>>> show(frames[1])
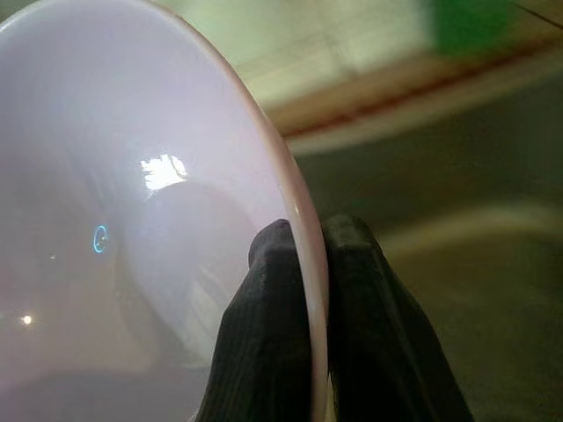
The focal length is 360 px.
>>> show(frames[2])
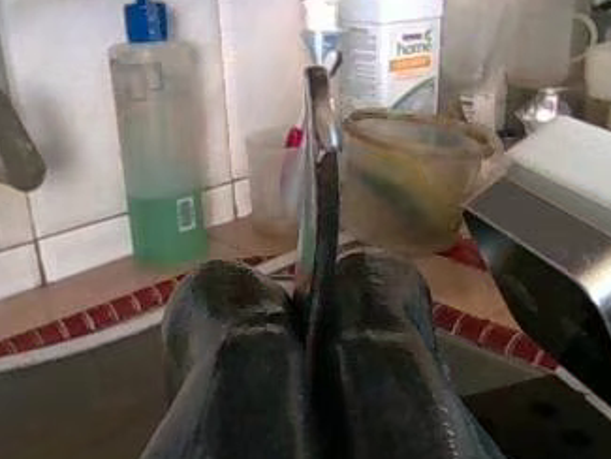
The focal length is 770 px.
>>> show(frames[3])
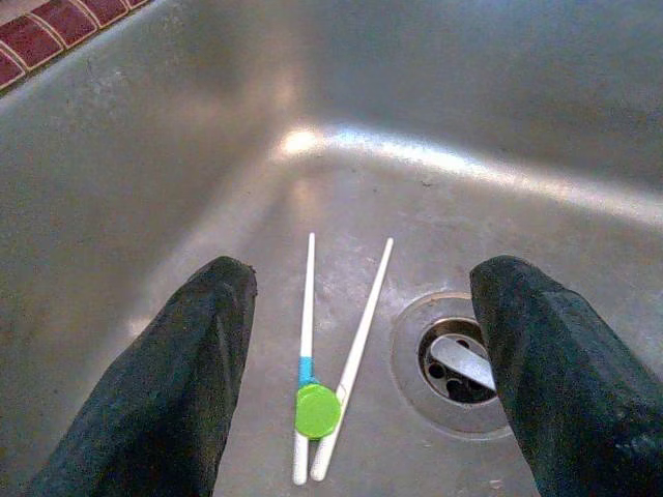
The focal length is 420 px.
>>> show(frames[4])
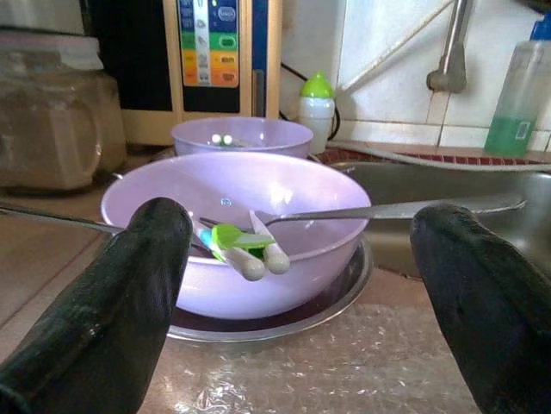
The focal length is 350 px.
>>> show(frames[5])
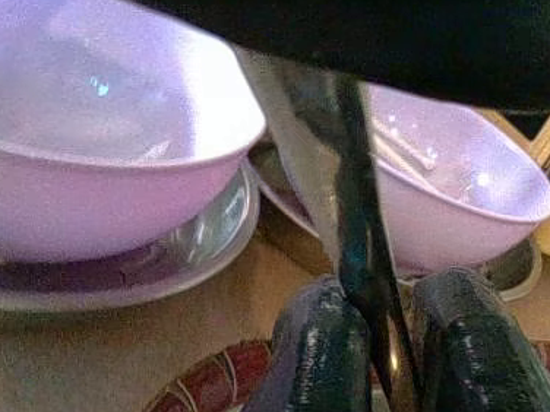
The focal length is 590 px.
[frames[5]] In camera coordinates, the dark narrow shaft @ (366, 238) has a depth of 7.7 centimetres.
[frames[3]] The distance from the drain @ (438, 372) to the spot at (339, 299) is 7.4 centimetres.
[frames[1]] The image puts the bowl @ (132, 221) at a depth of 13.2 centimetres.
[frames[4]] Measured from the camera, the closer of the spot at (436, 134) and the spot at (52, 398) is the spot at (52, 398).
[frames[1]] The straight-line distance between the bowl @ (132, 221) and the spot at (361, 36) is 27.3 centimetres.
